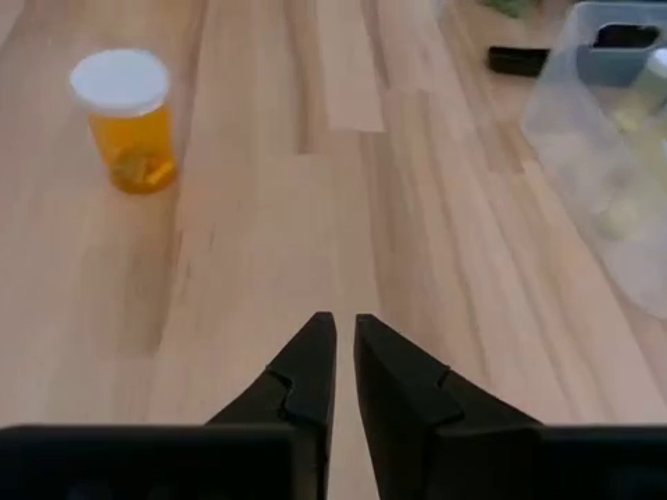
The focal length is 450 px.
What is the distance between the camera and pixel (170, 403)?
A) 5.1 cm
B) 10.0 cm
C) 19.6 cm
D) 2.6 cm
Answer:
C
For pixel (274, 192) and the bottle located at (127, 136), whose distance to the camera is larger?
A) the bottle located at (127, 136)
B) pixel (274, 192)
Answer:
B
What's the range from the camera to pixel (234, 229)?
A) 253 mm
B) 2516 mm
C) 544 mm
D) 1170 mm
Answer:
A
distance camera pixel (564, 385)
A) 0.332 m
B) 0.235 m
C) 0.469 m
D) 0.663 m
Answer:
B
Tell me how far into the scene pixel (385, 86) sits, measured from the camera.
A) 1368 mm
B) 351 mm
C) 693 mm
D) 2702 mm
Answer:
B
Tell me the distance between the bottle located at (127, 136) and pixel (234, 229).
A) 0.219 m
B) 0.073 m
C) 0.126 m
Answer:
B
